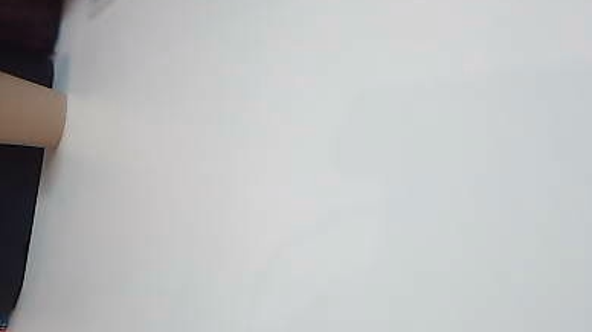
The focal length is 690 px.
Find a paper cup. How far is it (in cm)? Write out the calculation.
Pixel: (6, 99)
Opposite edges: (3, 143), (9, 74)
Size in pixels = sqrt((9 - 3)^2 + (143 - 74)^2) = 69 px
Real size: about 5.9 cm
Depth = focal length * real size / size in pixels = 690 * 5.9 / 69 = 59.0 cm
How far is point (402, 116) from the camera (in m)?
0.194
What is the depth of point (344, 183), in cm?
21.5
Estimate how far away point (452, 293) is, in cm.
16.8
